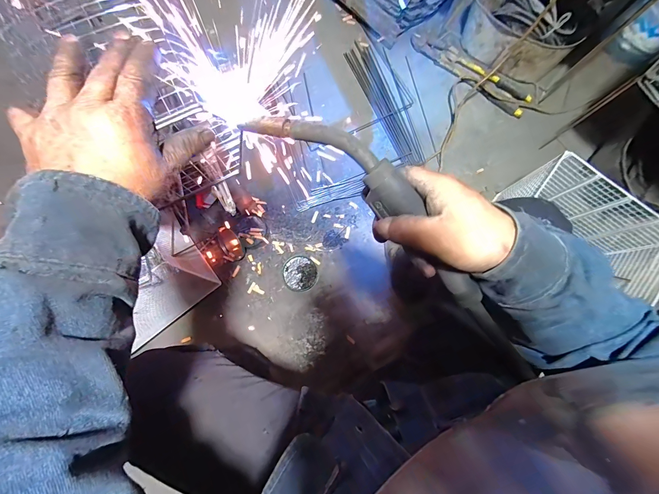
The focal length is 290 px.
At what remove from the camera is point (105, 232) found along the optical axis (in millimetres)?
189

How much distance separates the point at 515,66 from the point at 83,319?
114.8cm

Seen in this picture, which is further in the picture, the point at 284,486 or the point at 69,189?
the point at 284,486

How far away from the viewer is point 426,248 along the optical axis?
0.23 metres

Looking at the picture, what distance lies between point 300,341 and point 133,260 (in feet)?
2.08

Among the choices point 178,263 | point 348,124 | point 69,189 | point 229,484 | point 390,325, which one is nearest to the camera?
point 69,189

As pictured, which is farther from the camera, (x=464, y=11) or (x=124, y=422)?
(x=464, y=11)

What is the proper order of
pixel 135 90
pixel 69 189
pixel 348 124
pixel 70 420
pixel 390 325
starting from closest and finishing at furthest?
1. pixel 70 420
2. pixel 69 189
3. pixel 135 90
4. pixel 390 325
5. pixel 348 124

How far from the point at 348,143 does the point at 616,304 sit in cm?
28.7

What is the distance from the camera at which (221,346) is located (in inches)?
30.73

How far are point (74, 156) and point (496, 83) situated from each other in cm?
109.3

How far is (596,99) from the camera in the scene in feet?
3.09

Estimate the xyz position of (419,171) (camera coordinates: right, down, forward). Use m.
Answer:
(0.075, -0.062, 0.241)

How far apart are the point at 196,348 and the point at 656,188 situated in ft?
3.95

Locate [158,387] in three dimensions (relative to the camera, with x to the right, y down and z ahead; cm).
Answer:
(-22.3, 18.3, 37.8)

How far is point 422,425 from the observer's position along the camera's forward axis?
0.855 ft

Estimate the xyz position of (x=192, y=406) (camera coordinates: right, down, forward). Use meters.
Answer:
(-0.161, 0.188, 0.342)

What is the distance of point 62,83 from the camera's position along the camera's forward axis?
207 mm

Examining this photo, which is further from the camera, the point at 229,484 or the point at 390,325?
the point at 390,325

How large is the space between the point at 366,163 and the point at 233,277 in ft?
2.17

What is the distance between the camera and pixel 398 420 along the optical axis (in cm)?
28.1

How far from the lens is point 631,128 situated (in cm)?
83.4

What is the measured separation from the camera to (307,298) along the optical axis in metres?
0.81
